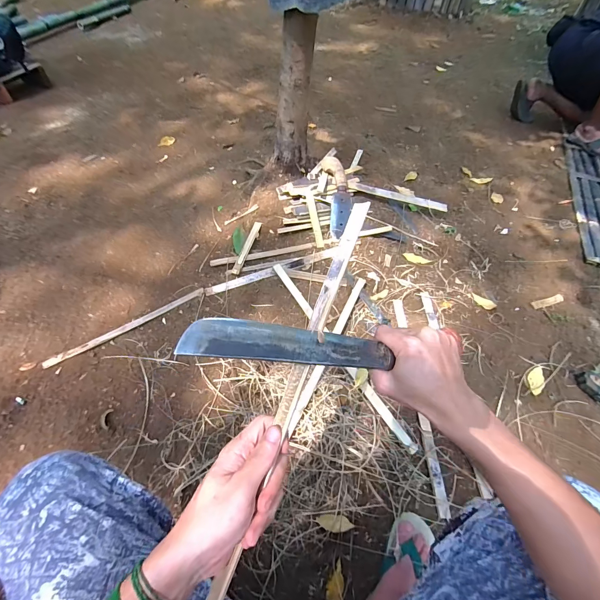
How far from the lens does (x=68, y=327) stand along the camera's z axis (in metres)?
0.981

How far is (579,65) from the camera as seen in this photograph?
1719mm

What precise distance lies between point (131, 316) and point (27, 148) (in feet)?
4.273

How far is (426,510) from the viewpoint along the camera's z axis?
2.380 ft

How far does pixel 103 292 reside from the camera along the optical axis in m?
1.055

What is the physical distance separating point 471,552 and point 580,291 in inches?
45.71

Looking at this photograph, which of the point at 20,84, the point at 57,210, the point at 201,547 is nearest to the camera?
the point at 201,547

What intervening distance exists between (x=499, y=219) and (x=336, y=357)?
4.680ft

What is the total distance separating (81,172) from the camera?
149.6cm

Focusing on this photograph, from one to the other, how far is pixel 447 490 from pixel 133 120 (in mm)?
2281

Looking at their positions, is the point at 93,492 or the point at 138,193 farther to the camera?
the point at 138,193

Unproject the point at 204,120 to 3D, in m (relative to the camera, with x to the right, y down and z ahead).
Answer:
(-0.554, -1.042, 1.856)

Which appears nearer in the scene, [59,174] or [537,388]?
[537,388]

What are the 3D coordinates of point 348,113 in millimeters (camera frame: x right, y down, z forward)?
(308, -1176, 2020)

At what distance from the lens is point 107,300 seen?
3.401ft

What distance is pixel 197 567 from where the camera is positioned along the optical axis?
0.866 ft

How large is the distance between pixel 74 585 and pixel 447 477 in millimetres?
731

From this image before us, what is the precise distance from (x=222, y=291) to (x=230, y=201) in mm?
445

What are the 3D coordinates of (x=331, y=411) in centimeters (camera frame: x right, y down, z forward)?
(8.2, 28.6, 82.6)

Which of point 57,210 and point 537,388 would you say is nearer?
point 537,388

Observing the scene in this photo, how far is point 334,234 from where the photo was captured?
113.1 cm

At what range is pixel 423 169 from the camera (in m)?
1.599

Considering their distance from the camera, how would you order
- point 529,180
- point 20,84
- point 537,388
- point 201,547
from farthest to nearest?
point 20,84 > point 529,180 > point 537,388 > point 201,547
